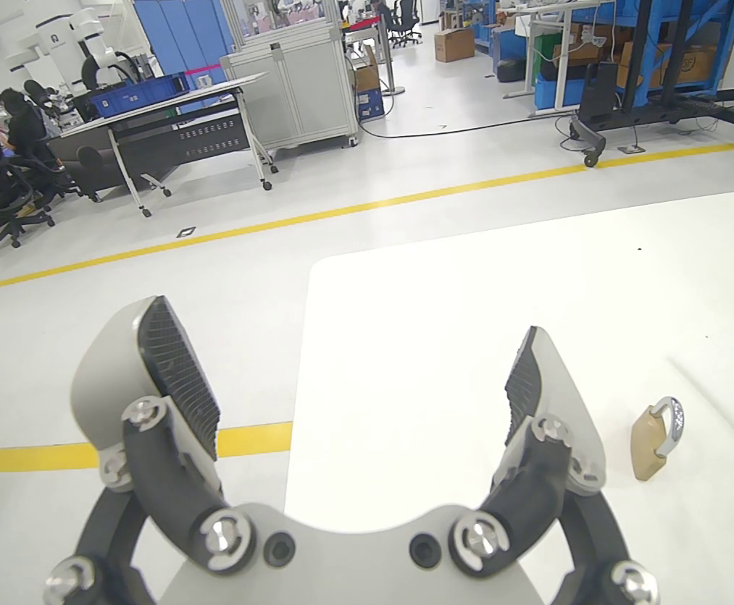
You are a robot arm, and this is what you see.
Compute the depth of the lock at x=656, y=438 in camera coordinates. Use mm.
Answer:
229 mm
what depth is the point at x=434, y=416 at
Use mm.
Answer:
306 mm
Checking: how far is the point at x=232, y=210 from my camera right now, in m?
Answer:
2.504 m
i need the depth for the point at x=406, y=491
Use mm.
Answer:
266 mm
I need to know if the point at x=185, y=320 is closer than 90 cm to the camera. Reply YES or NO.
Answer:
NO
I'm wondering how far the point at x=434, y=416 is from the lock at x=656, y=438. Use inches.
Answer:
6.2 in
